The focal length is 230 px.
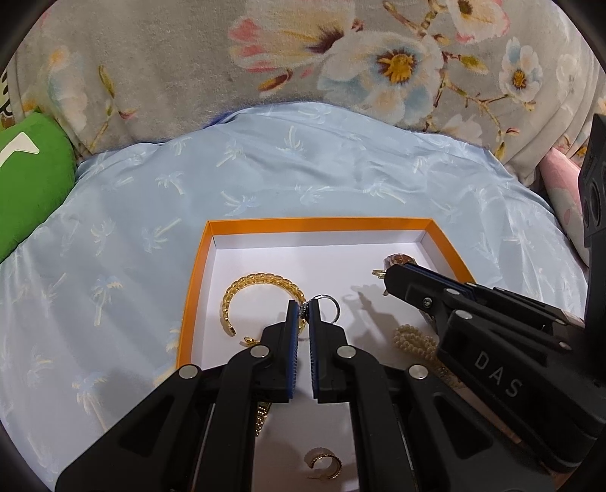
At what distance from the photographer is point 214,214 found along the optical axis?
0.742 ft

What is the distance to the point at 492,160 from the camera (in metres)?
0.384

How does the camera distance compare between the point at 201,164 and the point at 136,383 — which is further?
the point at 201,164

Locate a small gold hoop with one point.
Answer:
(324, 464)

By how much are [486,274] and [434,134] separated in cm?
32.7

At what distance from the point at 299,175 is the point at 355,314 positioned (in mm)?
181

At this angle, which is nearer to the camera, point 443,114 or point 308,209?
point 308,209

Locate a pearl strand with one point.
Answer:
(413, 341)

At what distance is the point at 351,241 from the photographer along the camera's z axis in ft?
0.672

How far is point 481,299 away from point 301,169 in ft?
0.782

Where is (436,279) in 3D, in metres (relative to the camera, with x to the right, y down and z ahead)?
(0.069, 0.017, 0.105)

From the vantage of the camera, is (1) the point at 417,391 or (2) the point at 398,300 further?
(2) the point at 398,300

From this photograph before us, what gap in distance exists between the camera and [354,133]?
30.6cm

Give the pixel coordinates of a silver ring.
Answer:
[328,305]

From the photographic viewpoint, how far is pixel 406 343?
0.140m

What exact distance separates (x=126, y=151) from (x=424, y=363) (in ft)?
1.572

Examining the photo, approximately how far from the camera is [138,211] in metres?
0.210

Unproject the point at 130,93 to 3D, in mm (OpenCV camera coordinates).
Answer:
(-280, -246, 236)

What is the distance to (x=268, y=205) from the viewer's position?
0.798 ft

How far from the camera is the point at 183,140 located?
304 millimetres

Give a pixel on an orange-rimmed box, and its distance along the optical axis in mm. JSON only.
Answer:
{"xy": [197, 273], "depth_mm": 145}
